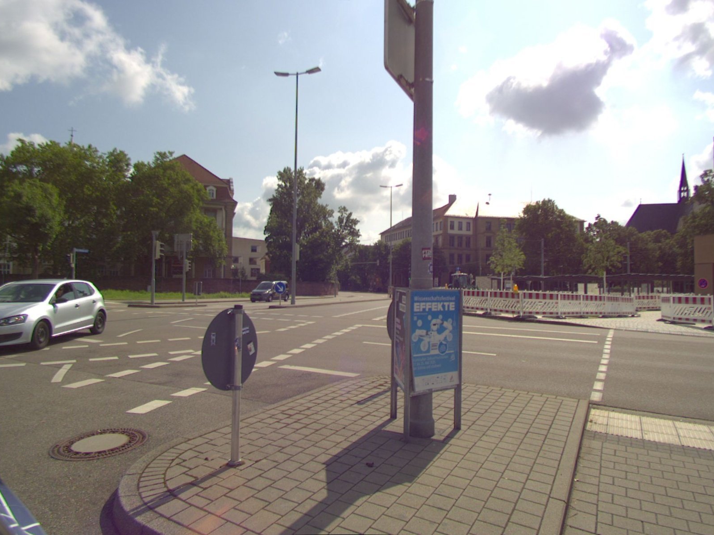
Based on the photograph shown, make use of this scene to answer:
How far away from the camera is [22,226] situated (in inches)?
1507

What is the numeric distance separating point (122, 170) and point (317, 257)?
103 feet

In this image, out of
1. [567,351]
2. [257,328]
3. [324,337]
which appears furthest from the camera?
[257,328]

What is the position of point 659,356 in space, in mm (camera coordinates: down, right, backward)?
(1695, 5903, -8826)

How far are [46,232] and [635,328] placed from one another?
45114 mm

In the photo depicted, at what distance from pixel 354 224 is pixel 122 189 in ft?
123

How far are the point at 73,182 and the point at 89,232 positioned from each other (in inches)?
574

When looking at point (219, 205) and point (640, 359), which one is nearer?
point (640, 359)

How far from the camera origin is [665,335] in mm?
13131

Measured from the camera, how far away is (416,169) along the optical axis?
3952mm

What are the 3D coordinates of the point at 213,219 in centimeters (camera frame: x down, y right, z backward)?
(-798, -2445, -7554)

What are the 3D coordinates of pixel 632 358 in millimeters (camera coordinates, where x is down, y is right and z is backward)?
(1691, 5260, -8639)

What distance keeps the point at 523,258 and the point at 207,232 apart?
42586 millimetres

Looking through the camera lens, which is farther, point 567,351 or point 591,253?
point 591,253

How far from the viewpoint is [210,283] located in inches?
2460

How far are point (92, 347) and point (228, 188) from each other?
7123 centimetres

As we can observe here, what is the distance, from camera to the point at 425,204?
389 centimetres

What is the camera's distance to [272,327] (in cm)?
1350

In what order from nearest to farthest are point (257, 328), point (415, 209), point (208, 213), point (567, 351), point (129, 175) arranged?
point (415, 209) < point (567, 351) < point (257, 328) < point (129, 175) < point (208, 213)

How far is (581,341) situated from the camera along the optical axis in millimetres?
10915

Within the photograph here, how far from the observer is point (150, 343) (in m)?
10.00

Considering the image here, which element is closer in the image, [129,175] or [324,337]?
[324,337]

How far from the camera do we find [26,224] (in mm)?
38265
